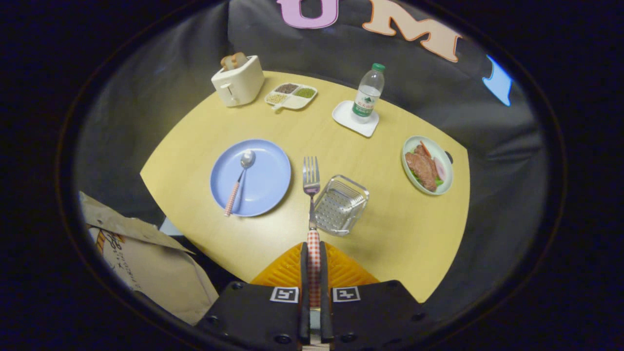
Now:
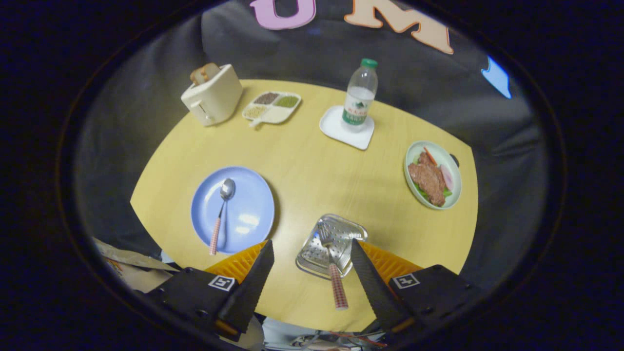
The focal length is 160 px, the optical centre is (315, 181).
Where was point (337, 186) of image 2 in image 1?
[343, 164]
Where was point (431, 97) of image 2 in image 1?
[433, 100]
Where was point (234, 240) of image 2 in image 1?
[249, 204]
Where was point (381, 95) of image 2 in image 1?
[386, 95]
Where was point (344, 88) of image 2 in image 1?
[355, 86]
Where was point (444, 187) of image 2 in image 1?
[436, 176]
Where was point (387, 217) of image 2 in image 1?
[384, 194]
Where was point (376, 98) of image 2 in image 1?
[382, 97]
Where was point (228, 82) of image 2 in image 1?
[255, 70]
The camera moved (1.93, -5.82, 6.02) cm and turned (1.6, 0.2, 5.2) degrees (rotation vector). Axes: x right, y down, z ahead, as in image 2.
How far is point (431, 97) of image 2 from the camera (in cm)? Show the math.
Same point in image 1: (433, 100)
Lens distortion: too large to triangulate
Estimated depth ≈ 36.5 cm
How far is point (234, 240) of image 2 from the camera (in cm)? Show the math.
Same point in image 1: (249, 204)
Lens distortion: too large to triangulate
Estimated depth ≈ 28.4 cm
